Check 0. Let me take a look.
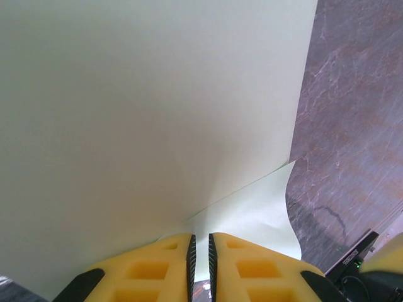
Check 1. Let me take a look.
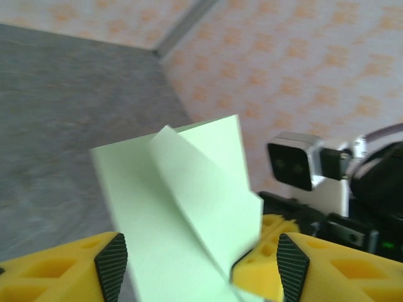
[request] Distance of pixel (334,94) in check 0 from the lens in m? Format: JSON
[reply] {"result_m": 0.109}
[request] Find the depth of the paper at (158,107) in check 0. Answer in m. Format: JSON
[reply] {"result_m": 0.059}
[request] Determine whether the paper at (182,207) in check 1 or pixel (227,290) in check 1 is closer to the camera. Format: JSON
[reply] {"result": "paper at (182,207) in check 1"}
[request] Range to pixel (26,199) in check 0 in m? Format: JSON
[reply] {"result_m": 0.051}
